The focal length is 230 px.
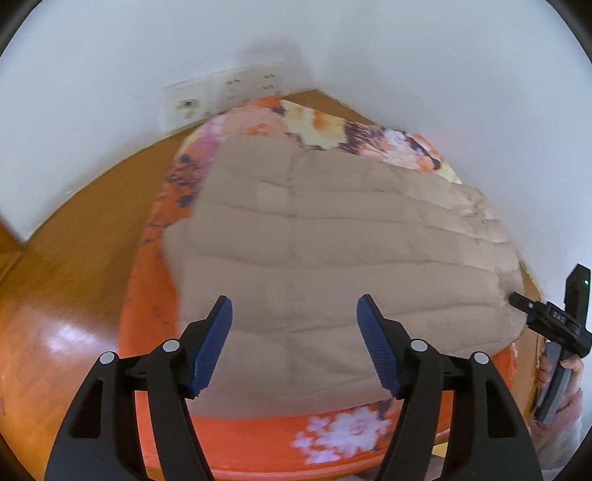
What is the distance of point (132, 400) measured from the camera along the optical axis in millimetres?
53

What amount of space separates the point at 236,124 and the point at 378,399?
1.166ft

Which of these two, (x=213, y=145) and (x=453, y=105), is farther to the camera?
(x=453, y=105)

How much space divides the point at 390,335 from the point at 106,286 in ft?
0.823

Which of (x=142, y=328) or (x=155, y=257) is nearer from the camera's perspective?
(x=142, y=328)

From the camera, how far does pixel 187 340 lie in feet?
0.247

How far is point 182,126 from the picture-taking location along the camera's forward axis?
1.021 ft

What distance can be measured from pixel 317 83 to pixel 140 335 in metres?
0.624

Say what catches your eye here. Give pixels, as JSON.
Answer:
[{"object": "beige quilted padded coat", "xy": [333, 244]}, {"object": "orange floral cloth", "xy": [333, 439]}, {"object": "shiny wooden floor", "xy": [63, 290]}]

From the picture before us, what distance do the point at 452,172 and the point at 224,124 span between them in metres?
0.430

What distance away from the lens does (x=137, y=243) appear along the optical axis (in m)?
0.211

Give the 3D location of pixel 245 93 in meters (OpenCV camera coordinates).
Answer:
(-0.093, -0.273, 0.363)

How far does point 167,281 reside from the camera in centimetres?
18.7

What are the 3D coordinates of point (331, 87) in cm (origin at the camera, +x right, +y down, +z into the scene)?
(9.1, -38.2, 48.7)

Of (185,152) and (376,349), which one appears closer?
(376,349)

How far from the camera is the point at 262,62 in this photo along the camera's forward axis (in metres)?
0.335

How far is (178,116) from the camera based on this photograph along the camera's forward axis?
29.2 centimetres

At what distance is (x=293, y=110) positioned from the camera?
0.348m
